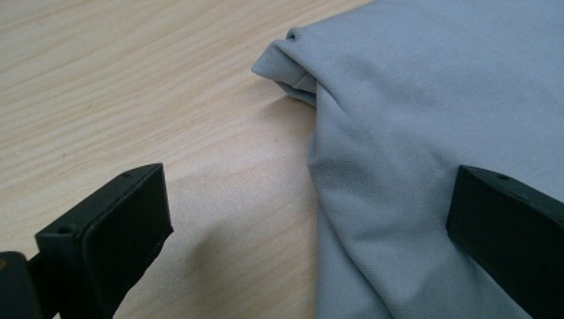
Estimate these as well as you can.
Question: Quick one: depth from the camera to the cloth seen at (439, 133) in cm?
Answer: 9.8 centimetres

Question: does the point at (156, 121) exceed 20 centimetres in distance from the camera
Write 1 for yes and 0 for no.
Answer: 0

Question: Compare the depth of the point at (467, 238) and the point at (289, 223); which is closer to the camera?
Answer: The point at (467, 238)

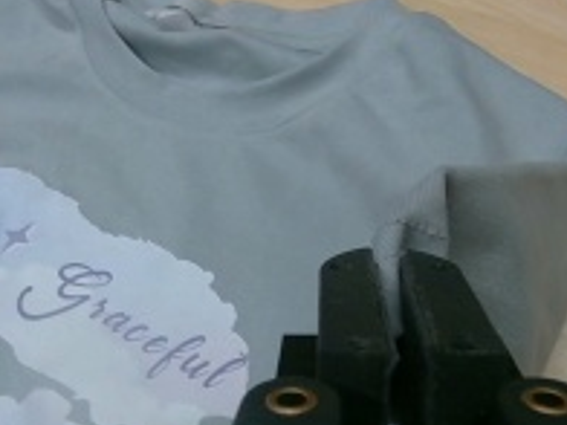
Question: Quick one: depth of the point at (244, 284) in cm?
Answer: 22.1 centimetres

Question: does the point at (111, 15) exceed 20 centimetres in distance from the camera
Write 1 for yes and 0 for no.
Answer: 1

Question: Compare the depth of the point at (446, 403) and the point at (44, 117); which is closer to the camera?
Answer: The point at (446, 403)

